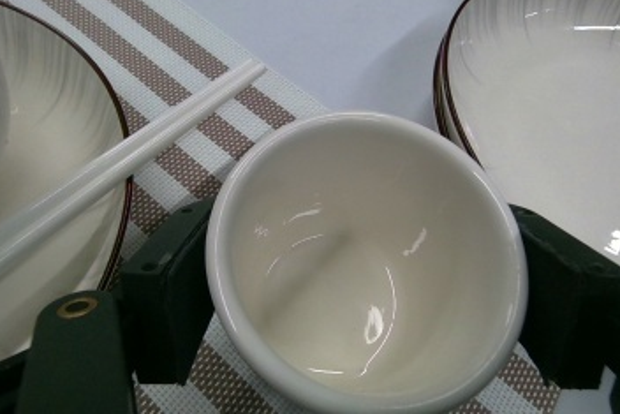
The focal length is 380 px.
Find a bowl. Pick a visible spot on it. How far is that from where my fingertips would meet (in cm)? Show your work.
Where the fingertips would meet: at (349, 228), depth ~ 11.4 cm
Bowl: at (367, 268), depth ~ 11.6 cm
Ahead = object depth - fingertip depth = 11.6 - 11.4 = 0.2 cm
Right of the fingertips ~ 0.6 cm
Down from the fingertips ~ 1.3 cm
Total distance = sqrt(ahead**2 + right**2 + down**2) = sqrt(0.2**2 + 0.6**2 + 1.3**2) = 1.4 cm
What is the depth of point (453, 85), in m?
0.154
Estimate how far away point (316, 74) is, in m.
0.184
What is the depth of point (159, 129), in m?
0.127
